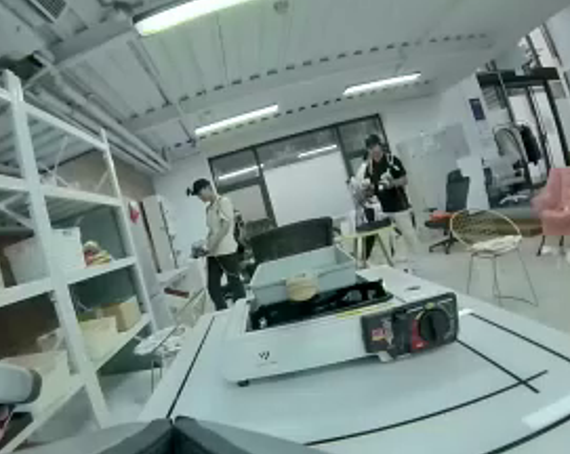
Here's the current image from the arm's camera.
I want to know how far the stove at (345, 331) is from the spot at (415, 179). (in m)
Close to 5.6 m.

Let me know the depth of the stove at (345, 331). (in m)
Maybe 0.4 m.

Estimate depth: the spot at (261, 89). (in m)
Roughly 4.1 m from the viewpoint.

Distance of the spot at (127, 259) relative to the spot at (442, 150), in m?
Just about 5.4 m.

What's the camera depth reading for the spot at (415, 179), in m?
Around 5.5 m.

